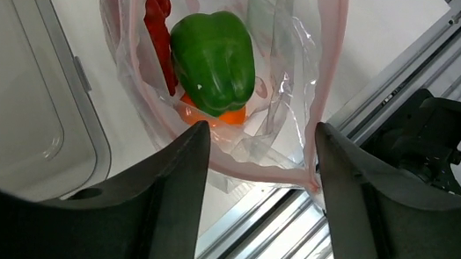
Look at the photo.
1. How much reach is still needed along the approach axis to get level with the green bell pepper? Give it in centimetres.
12.5 centimetres
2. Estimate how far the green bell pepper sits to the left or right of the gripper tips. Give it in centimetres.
Left: 4.7 centimetres
